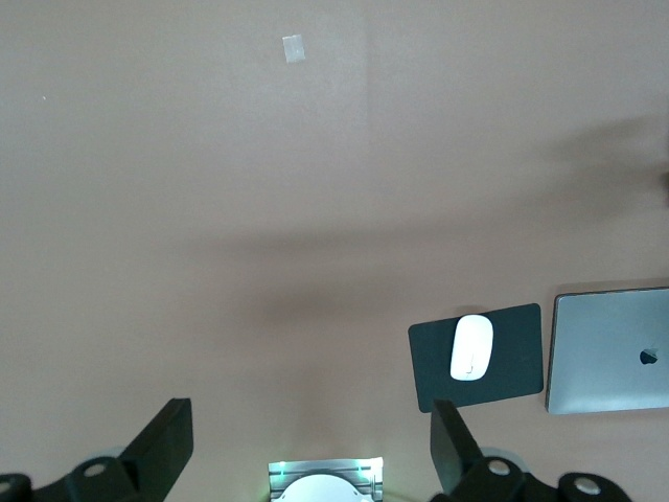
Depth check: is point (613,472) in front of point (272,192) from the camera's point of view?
No.
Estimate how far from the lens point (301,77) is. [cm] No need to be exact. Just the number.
52
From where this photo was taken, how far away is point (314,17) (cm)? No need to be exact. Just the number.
50
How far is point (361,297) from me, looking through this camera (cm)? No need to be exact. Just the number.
61
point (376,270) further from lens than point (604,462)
No.
